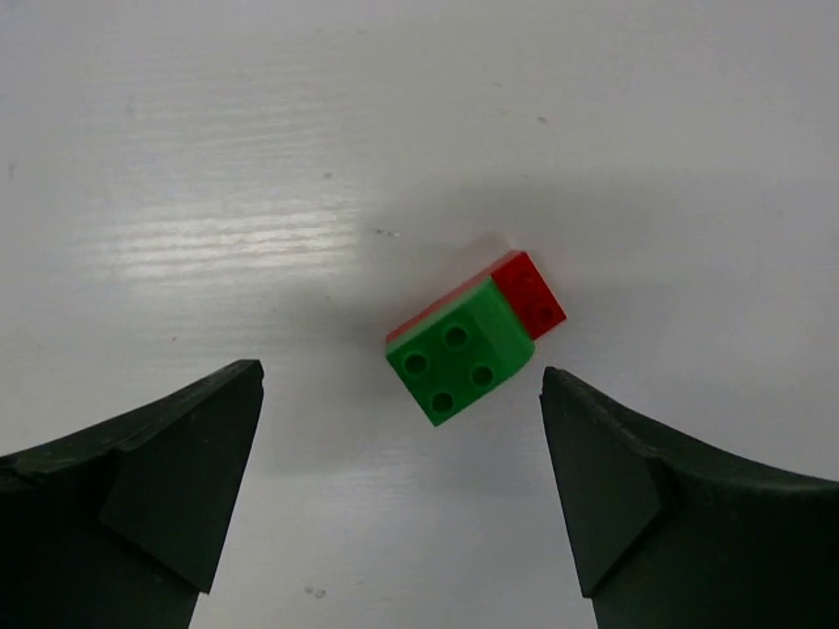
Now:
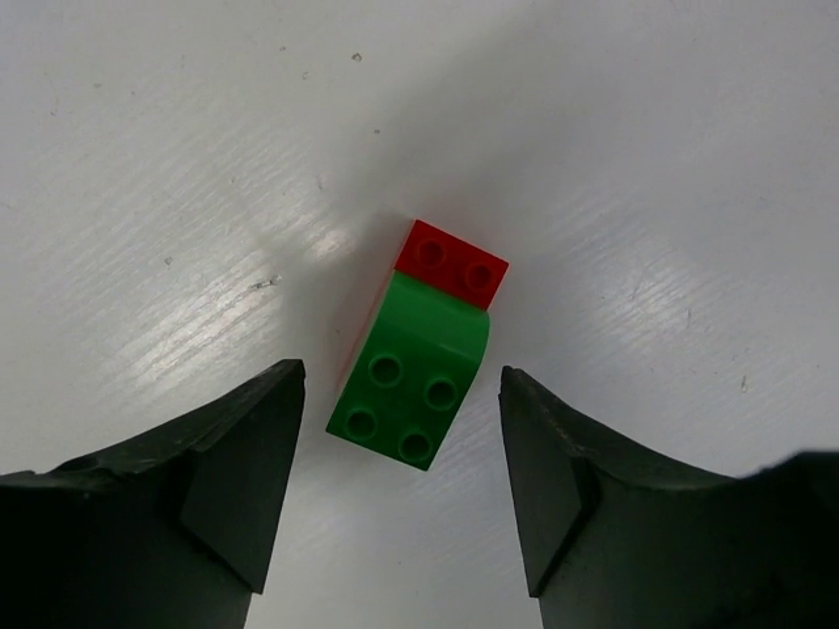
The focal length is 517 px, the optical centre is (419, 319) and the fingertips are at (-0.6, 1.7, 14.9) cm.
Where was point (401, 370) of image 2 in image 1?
[466, 342]
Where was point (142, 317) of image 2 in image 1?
[282, 203]
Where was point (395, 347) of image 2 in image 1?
[469, 326]
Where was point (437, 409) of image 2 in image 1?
[474, 385]
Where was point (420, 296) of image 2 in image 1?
[499, 303]
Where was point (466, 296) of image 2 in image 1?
[527, 323]
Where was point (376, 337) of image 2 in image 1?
[461, 311]
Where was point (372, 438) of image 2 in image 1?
[416, 380]
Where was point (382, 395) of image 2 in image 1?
[442, 353]
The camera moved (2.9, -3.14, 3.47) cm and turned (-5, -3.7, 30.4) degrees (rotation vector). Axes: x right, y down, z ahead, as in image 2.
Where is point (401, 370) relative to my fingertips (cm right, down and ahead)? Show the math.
In image 1: (466, 342)
Lens distortion: small
Corrected for the turn = (466, 342) rotated by (5, 3.7, -30.4) degrees = (492, 263)
Shift in y = 263 − 370 = -107 px
Pixels from centre = 263 − 319 = -56 px
Depth = (focal length × move down − pixels from centre × move ahead) / shift = (517 × (-3.14) − (-56) × 3.47) / (-107) = (-1623.38 − (-194.32)) / (-107) = -1429.06 / (-107) = 13.4 cm
Right of the camera = (x − centre x) × depth / focal length = (401 − 419) × 13.4 / 517 = -0.5 cm
Down from the camera = (y − centre y) × depth / focal length = (370 − 319) × 13.4 / 517 = 1.3 cm
From the fingertips = (right, down, depth) − fingertips = (-0.5, 1.3, 13.4) − (-0.6, 1.7, 14.9) = (0.1, -0.4, -1.5) cm
Between the fingers? maybe
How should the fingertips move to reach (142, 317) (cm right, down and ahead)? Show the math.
In image 1: (282, 203)
Lens distortion: small
Corrected for the turn = (282, 203) rotated by (5, 3.7, -30.4) degrees = (263, 237)
Shift in x = 263 − 142 = 121 px
Pixels from centre = 263 − 419 = -156 px
Depth = (focal length × move right − pixels from centre × move ahead) / shift = (517 × 2.9 − (-156) × 3.47) / 121 = (1499.3 − (-541.32)) / 121 = 2040.62 / 121 = 16.9 cm
Right of the camera = (x − centre x) × depth / focal length = (142 − 419) × 16.9 / 517 = -9.1 cm
Down from the camera = (y − centre y) × depth / focal length = (317 − 319) × 16.9 / 517 = -0.1 cm
From the fingertips = (right, down, depth) − fingertips = (-9.1, -0.1, 16.9) − (-0.6, 1.7, 14.9) = (-8.5, -1.8, 2.0) cm
Between the fingers? no
